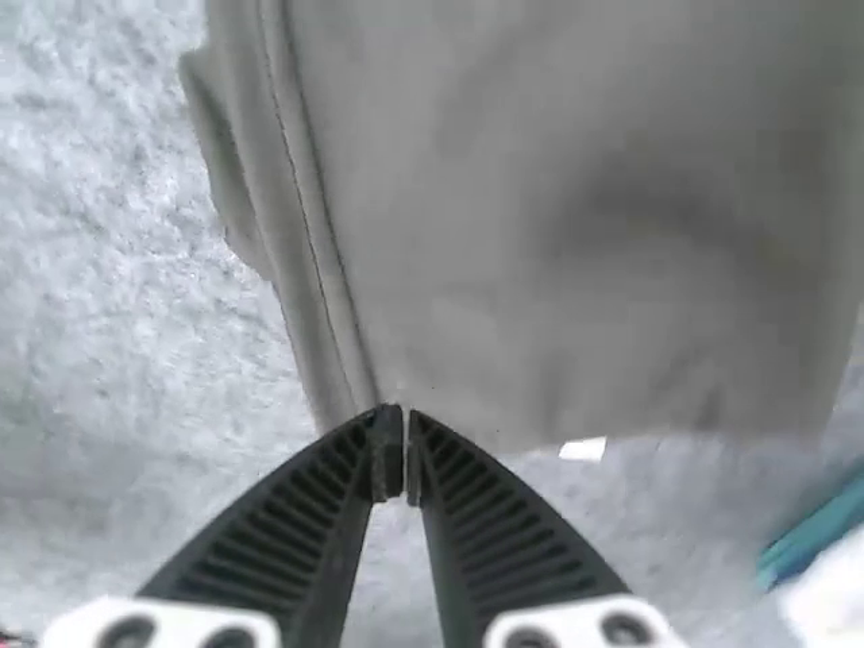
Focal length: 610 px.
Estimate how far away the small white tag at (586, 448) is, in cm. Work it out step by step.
True size ~ 1.6 cm
Opposite edges: (560, 448), (604, 448)
Apparent size = 604 - 560 = 44 px
Depth = focal length * true size / apparent size = 610 * 1.6 / 44 = 22.2 cm
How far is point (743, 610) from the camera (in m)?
0.259
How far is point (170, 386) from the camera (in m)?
0.216
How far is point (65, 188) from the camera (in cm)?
18.7
